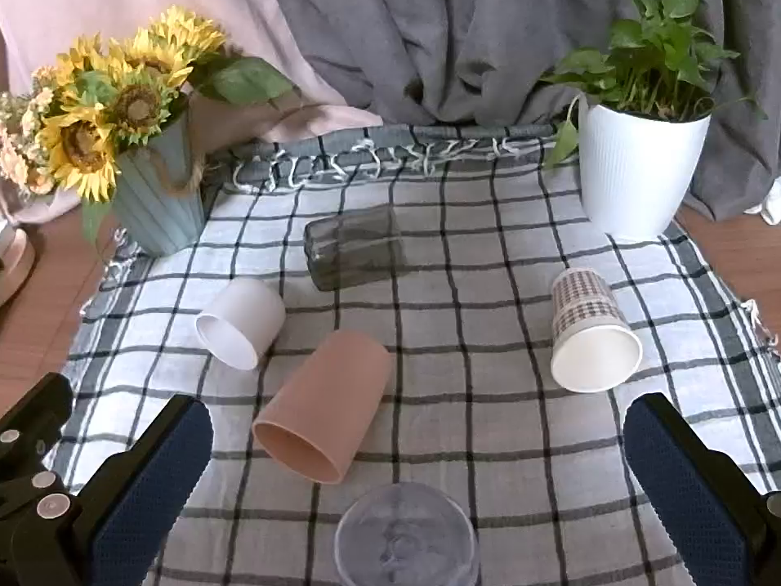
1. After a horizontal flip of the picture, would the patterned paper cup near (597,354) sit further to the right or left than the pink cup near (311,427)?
left
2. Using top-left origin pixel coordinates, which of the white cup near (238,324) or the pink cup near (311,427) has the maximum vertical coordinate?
the pink cup
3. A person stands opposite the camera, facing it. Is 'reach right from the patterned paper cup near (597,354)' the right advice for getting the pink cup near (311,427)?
yes
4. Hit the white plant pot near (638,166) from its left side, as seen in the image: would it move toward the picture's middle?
no
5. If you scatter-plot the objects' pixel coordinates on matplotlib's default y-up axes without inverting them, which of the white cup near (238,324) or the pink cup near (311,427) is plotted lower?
the white cup
